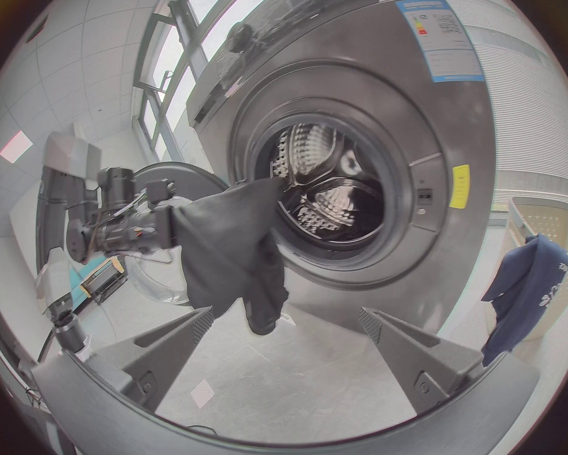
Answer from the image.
Input: So how far away from us is the point at (188, 168) in this picture (centimeters)?
Output: approximately 34.0 cm
Input: I need to know which of the point at (262, 363) and the point at (157, 287) is farther from the camera.
Output: the point at (262, 363)
Input: camera to the point at (263, 367) distance pls
I need it in centimeters.
Output: approximately 43.7 cm
Input: Would you say the point at (185, 224) is behind the point at (312, 340), depth-wise, from the camera's view? True or false?
Output: false
Input: depth from camera for the point at (229, 165)
I need it in centimeters.
Output: approximately 38.1 cm
Input: I want to know how far the point at (262, 363) is from the point at (263, 367). I need it in centimeters.
Output: approximately 1.7 cm
